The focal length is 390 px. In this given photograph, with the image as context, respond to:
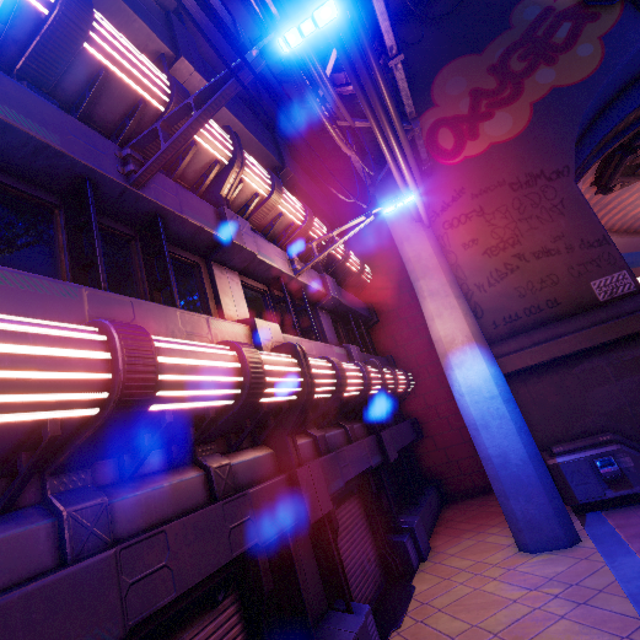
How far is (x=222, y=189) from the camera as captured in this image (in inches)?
296

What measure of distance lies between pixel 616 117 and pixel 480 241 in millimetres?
7207

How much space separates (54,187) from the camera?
4409mm

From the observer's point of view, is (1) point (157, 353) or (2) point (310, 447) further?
(2) point (310, 447)

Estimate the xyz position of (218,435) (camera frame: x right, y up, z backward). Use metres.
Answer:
(-1.35, -1.50, -5.09)

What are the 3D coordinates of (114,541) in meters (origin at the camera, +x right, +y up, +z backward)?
(-1.81, -1.94, -3.39)

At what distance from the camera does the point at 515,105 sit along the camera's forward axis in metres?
13.6

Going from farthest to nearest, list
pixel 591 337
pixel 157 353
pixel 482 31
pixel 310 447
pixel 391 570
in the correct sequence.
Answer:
pixel 482 31
pixel 591 337
pixel 391 570
pixel 310 447
pixel 157 353

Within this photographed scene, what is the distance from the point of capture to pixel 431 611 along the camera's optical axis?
23.9 feet

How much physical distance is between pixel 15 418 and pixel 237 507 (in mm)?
2817

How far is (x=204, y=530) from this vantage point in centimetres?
400

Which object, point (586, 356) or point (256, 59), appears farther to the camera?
point (586, 356)

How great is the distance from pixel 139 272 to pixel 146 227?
2.30 feet

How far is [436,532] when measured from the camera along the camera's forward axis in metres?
11.5

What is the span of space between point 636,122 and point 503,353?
1201cm

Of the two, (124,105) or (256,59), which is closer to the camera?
(256,59)

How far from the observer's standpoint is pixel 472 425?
30.3 feet

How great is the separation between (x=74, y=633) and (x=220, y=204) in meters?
6.50

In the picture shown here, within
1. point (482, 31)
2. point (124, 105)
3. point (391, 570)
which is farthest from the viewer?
point (482, 31)

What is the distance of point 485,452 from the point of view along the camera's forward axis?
9028 millimetres

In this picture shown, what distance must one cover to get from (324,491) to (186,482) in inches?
106

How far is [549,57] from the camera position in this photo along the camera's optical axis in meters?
13.4

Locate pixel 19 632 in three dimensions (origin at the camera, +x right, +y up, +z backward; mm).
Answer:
(-1857, -1916, -2352)
